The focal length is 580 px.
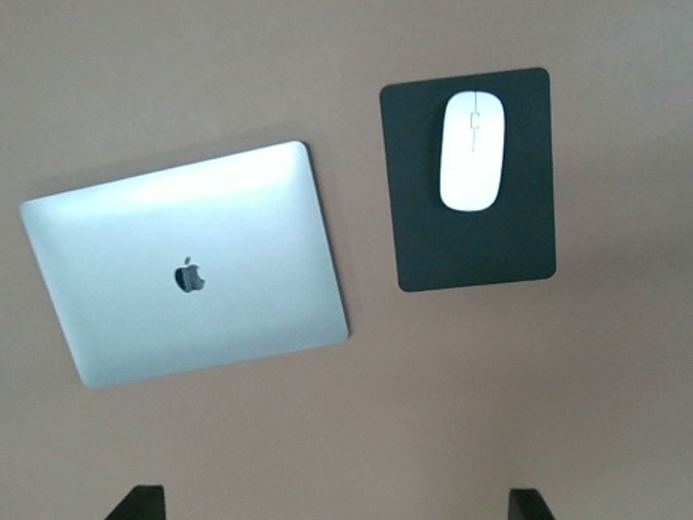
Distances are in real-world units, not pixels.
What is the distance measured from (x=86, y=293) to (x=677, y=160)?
0.624 metres

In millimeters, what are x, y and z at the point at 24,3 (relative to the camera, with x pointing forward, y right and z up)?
(587, -308, 245)

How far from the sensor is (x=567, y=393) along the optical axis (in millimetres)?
625

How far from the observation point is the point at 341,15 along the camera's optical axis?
567 mm

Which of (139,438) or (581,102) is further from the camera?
(139,438)

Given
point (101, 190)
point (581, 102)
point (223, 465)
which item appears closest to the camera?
point (581, 102)

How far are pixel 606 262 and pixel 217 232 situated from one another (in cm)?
40.4

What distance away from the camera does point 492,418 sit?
638mm

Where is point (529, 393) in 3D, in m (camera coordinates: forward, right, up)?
(0.628, 0.203, -0.148)

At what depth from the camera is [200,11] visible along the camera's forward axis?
1.890 feet

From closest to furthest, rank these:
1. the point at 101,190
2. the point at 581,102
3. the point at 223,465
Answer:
the point at 581,102
the point at 101,190
the point at 223,465

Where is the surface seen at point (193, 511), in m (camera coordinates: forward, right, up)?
(0.688, -0.184, -0.303)

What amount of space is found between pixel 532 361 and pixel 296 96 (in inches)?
14.58

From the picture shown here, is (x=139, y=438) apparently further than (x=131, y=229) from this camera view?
Yes

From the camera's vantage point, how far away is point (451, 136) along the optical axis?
1.820 ft

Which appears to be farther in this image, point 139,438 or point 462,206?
point 139,438

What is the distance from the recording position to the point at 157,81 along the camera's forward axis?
1.942 feet

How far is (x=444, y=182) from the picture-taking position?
0.569 metres

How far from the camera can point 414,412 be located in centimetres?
64.3

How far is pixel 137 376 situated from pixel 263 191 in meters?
0.253

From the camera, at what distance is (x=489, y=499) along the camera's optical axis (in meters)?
0.658

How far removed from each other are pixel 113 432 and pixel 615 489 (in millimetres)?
587

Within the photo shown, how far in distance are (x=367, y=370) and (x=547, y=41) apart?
37.8 centimetres
